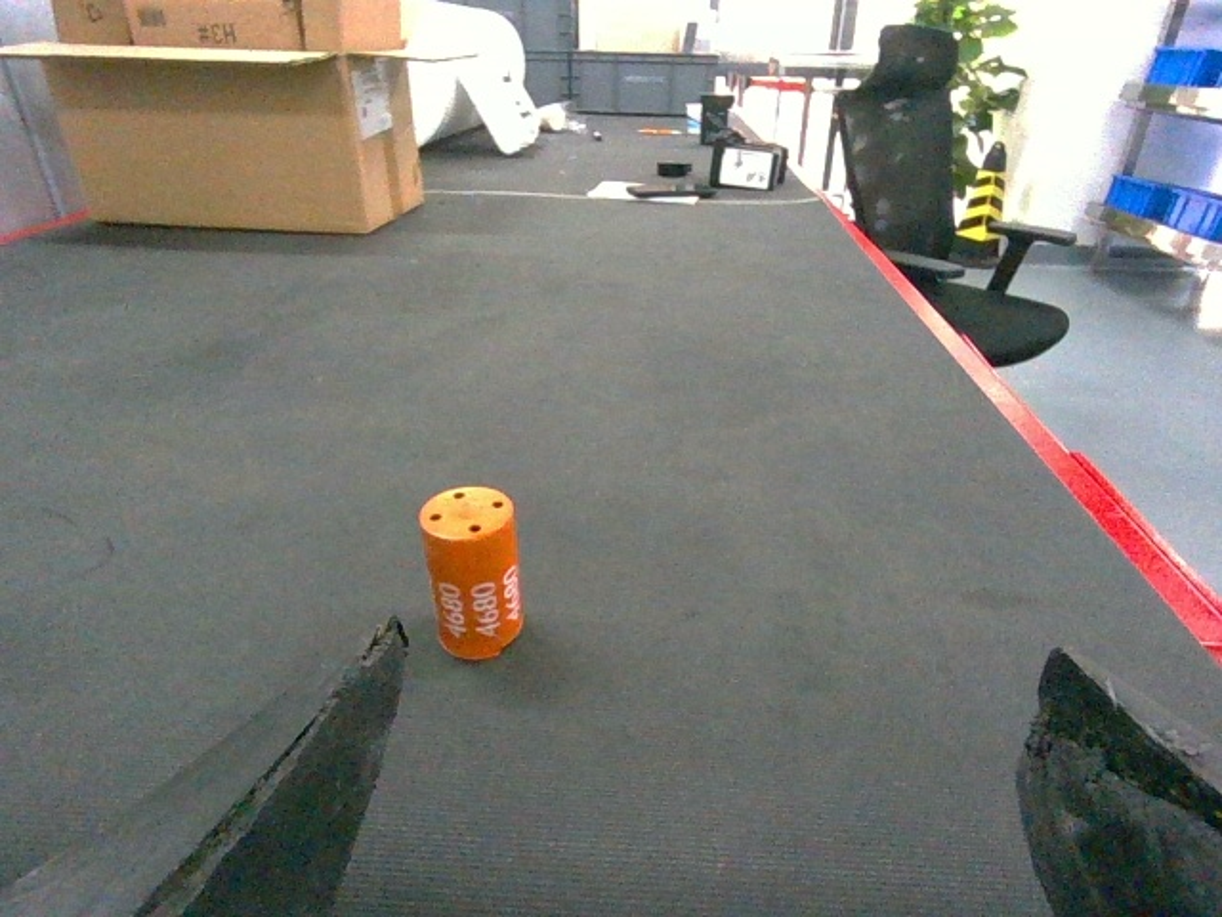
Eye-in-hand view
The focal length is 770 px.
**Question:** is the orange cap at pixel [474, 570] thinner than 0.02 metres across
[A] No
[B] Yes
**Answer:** A

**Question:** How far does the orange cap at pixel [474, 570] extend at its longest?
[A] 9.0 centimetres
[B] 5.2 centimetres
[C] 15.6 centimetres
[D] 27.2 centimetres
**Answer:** A

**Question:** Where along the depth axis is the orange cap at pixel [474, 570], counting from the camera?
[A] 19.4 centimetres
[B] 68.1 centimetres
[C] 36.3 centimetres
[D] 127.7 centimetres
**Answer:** C

